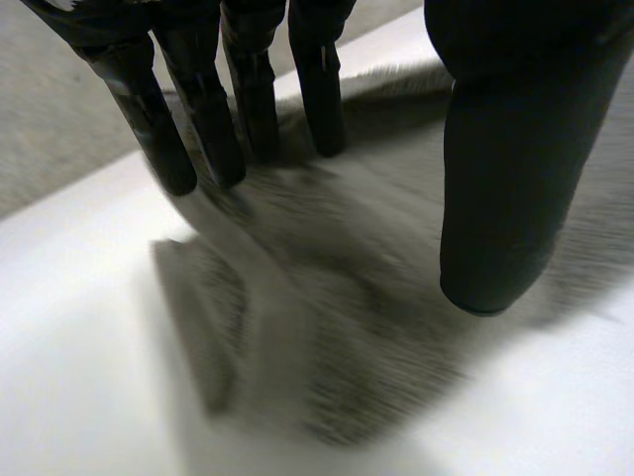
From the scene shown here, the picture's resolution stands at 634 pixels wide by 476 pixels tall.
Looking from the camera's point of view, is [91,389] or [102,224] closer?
[91,389]

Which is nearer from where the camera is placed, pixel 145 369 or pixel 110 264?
pixel 145 369

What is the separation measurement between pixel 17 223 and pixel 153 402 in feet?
1.174

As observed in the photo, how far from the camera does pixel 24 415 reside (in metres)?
0.198

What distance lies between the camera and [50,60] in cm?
42.9

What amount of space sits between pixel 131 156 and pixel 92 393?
1.209 ft

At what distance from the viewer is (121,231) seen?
33.0 centimetres

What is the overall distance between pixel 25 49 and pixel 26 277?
269 mm

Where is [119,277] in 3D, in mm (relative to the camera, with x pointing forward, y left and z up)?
(273, 140, -25)

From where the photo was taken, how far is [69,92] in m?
0.449

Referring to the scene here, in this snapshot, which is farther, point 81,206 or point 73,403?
point 81,206

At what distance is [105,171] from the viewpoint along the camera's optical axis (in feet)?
1.559

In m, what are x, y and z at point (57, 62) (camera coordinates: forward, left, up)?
(0.433, 0.293, 0.201)

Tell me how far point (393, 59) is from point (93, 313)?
444mm

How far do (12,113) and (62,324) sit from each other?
0.318m

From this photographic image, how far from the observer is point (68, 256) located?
320 mm

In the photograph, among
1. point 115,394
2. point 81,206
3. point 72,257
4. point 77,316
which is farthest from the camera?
point 81,206

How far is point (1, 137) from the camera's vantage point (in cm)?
42.8

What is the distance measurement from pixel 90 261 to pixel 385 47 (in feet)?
1.532

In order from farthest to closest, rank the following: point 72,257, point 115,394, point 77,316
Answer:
point 72,257
point 77,316
point 115,394

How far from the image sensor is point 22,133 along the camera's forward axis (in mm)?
437

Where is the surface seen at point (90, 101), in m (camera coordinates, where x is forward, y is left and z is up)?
(0.463, 0.273, 0.168)

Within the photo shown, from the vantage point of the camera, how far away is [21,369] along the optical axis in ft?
0.735
